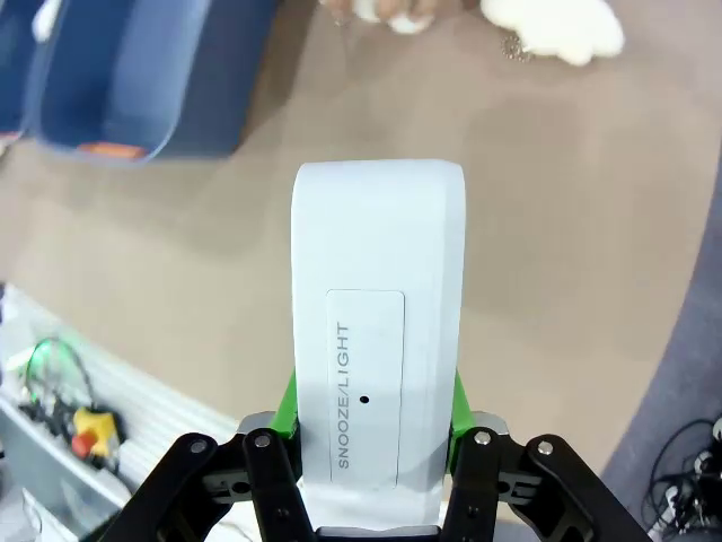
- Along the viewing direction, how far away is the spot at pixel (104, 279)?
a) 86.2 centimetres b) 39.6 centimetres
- b
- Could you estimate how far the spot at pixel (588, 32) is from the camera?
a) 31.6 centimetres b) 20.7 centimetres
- b
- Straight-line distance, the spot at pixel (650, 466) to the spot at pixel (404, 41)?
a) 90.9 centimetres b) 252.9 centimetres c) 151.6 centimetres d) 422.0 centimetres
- c
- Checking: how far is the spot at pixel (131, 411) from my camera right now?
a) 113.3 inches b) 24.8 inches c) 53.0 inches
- b
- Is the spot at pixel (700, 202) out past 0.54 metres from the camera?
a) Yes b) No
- b
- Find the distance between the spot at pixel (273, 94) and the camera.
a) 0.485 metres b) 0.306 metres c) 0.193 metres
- b
